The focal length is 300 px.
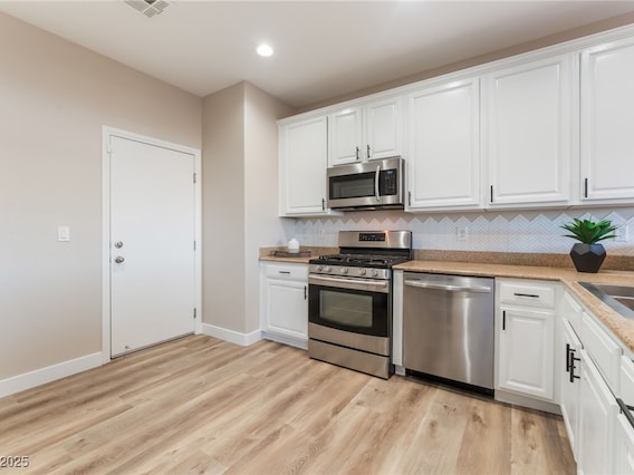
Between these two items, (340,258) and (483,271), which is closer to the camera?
(483,271)

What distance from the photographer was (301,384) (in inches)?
93.5

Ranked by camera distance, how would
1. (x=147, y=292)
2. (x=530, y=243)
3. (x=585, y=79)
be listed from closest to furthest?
1. (x=585, y=79)
2. (x=530, y=243)
3. (x=147, y=292)

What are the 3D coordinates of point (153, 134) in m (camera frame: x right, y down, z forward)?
(-1.69, -1.07, 3.12)

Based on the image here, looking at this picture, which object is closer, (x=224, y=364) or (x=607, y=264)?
(x=607, y=264)

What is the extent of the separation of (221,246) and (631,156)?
350 cm

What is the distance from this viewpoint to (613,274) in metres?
1.93

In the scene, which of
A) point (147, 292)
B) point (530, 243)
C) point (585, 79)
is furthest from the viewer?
point (147, 292)

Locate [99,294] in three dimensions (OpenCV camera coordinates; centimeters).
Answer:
(-195, 52, 273)

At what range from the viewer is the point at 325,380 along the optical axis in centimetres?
243

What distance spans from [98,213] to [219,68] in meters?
1.77

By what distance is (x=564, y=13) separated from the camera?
2.15 metres

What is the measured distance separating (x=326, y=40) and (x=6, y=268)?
301 centimetres

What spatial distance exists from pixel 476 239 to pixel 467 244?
90mm

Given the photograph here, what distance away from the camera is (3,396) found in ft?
7.16

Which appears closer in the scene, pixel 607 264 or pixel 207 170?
pixel 607 264

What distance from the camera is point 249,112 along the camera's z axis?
3.22 meters

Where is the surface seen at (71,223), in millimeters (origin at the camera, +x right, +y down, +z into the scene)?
(-2056, -117, 2554)

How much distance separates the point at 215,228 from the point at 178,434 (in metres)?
2.11

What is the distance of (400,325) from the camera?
243cm

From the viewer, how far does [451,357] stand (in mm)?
2204

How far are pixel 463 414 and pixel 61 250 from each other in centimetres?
328

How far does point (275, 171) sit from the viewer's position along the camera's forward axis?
3.57m
